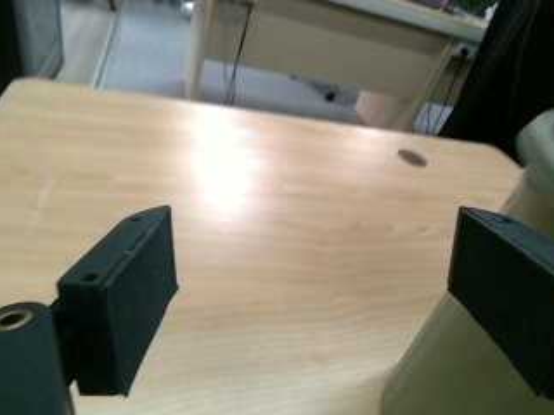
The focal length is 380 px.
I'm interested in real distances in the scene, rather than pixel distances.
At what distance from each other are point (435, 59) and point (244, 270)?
1885mm

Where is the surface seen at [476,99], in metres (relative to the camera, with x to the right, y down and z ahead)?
(0.821, -0.444, 1.528)

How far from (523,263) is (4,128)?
1.463ft

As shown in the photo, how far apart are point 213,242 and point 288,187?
129mm

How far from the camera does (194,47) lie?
169.6cm

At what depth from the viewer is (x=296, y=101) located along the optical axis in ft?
7.60

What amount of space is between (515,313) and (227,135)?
0.43m

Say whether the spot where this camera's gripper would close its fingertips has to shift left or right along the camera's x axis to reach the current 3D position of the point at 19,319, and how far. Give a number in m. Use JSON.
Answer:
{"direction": "left", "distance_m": 0.053}

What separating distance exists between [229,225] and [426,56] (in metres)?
1.81

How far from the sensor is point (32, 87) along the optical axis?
17.39 inches

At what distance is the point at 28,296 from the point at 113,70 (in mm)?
2000

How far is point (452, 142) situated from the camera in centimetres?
67.0

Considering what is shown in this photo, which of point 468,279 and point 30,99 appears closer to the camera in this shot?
point 468,279

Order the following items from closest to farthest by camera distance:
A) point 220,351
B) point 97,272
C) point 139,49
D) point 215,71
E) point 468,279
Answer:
point 97,272 → point 468,279 → point 220,351 → point 215,71 → point 139,49

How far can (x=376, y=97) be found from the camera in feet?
7.65

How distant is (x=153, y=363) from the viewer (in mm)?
237

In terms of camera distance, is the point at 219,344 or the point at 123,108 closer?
the point at 219,344

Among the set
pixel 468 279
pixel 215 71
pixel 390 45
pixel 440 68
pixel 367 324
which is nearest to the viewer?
pixel 468 279

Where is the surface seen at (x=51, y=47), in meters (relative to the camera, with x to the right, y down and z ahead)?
(-0.982, -0.696, 1.629)

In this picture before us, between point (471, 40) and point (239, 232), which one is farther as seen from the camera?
point (471, 40)

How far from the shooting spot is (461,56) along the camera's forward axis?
1852mm

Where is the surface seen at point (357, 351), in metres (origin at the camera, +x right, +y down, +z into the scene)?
(0.061, 0.110, 0.284)

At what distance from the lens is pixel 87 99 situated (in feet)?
1.49

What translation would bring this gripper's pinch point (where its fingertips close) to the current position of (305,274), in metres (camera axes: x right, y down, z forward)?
(0.014, 0.051, 0.217)

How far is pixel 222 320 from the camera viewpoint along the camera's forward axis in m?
0.27

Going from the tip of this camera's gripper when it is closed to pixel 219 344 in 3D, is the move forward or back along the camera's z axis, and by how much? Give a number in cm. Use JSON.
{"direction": "forward", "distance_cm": 14.5}

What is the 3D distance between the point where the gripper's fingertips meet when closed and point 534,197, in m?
0.09
